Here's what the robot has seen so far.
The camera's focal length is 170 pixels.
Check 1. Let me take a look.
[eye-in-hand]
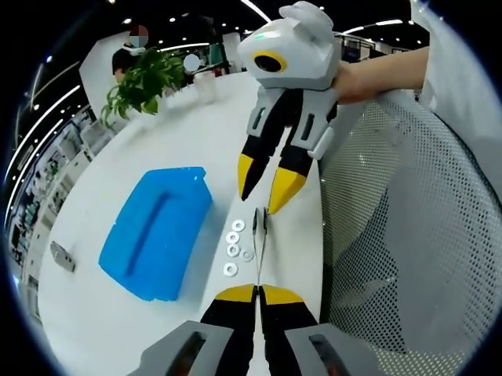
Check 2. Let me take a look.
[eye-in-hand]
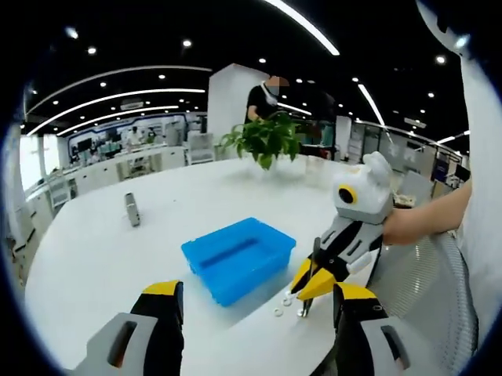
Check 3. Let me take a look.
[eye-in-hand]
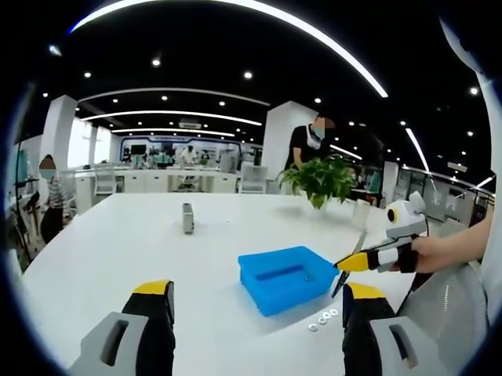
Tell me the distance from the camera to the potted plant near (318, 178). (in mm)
approx. 680 millimeters
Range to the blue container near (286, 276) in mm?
approx. 328 millimeters
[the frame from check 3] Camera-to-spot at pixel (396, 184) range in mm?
approx. 4191 millimeters
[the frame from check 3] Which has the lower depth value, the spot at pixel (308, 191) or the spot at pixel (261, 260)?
the spot at pixel (261, 260)
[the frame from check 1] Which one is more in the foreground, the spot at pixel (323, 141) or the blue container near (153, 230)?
the spot at pixel (323, 141)
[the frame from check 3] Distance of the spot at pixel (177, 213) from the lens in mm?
approx. 624 millimeters
